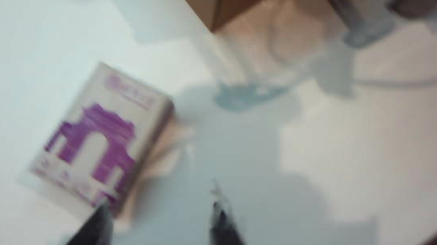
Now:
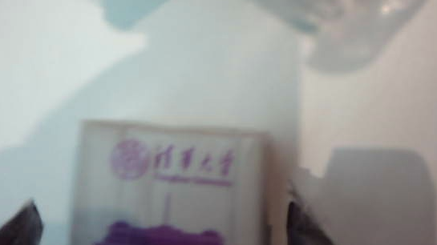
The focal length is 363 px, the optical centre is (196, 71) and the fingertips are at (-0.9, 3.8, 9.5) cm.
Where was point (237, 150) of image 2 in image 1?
[156, 98]
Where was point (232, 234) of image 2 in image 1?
[139, 128]
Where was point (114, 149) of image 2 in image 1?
[107, 76]
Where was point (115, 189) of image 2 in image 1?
[101, 91]
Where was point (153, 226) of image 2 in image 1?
[110, 111]
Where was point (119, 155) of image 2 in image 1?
[108, 79]
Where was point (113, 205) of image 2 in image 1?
[98, 96]
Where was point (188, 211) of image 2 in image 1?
[126, 111]
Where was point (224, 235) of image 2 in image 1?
[136, 127]
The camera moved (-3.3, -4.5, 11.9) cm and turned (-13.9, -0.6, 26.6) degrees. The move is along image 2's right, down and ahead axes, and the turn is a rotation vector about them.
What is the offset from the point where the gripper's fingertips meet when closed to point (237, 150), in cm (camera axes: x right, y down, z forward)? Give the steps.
In image 1: (156, 98)
Lens distortion: small
Without the rotation = (156, 98) rotated by (13.9, 0.6, -26.6) degrees = (156, 27)
Disparity in y = 27 - 150 = -123 px
Pixels from centre = 27 - 71 = -44 px
Depth = (focal length · move down - pixels from centre · move ahead) / disparity = (363 · (-4.5) - (-44) · 11.9) / (-123) = (-1633.5 - (-523.6)) / (-123) = -1109.9 / (-123) = 9.0 cm
Right of the camera = (x - centre x) · depth / focal length = (237 - 196) · 9.0 / 363 = 1.0 cm
Down from the camera = (y - centre y) · depth / focal length = (150 - 71) · 9.0 / 363 = 2.0 cm
Offset = (right, down, depth) - fingertips = (1.0, 2.0, 9.0) - (-0.9, 3.8, 9.5) = (1.9, -1.8, -0.5) cm
Between the fingers? no
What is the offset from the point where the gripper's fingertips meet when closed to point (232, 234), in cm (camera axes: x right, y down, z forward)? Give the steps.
In image 1: (139, 128)
Lens distortion: small
Without the rotation = (139, 128) rotated by (13.9, 0.6, -26.6) degrees = (155, 61)
Disparity in y = 61 - 234 = -173 px
Pixels from centre = 61 - 71 = -10 px
Depth = (focal length · move down - pixels from centre · move ahead) / disparity = (363 · (-4.5) - (-10) · 11.9) / (-173) = (-1633.5 - (-119)) / (-173) = -1514.5 / (-173) = 8.8 cm
Right of the camera = (x - centre x) · depth / focal length = (232 - 196) · 8.8 / 363 = 0.9 cm
Down from the camera = (y - centre y) · depth / focal length = (234 - 71) · 8.8 / 363 = 4.0 cm
Offset = (right, down, depth) - fingertips = (0.9, 4.0, 8.8) - (-0.9, 3.8, 9.5) = (1.8, 0.2, -0.7) cm
Between the fingers? yes
